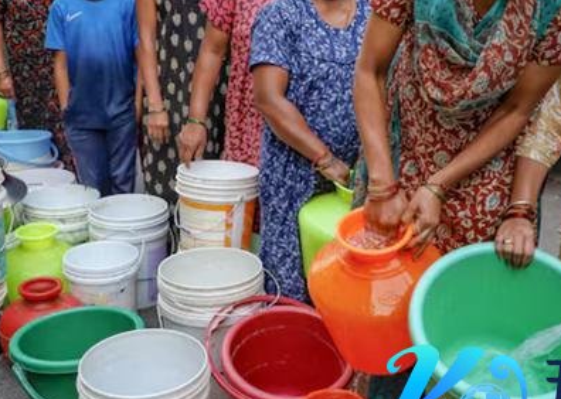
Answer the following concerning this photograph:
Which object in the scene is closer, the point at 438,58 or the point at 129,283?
the point at 438,58

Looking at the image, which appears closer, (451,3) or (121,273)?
(451,3)

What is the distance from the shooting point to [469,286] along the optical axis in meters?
1.65

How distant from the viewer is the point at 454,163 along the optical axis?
1675 millimetres

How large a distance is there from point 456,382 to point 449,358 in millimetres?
302

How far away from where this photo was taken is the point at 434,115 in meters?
1.74

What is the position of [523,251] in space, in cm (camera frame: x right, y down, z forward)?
(58, 12, 158)

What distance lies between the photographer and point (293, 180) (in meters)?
2.44

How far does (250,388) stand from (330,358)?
0.45 metres

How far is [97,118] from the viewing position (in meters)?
3.64

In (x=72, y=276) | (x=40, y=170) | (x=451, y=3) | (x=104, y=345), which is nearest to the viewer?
(x=451, y=3)

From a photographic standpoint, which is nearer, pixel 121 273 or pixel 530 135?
pixel 530 135

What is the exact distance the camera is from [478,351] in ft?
4.42

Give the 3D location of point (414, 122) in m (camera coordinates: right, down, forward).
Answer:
(0.36, -0.21, 1.79)

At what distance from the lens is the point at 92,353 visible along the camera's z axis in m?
2.15

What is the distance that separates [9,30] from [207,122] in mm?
1927

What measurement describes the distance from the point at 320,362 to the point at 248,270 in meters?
0.45

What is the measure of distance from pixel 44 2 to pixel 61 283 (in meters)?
2.17

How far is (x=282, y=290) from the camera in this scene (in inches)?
102

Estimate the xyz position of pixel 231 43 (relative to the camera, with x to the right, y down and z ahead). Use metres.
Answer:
(-0.21, -0.68, 2.92)

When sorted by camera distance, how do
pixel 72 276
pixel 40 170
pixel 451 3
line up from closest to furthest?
pixel 451 3, pixel 72 276, pixel 40 170

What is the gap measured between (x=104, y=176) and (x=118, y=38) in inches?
30.1

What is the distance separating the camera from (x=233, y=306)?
2.43 m
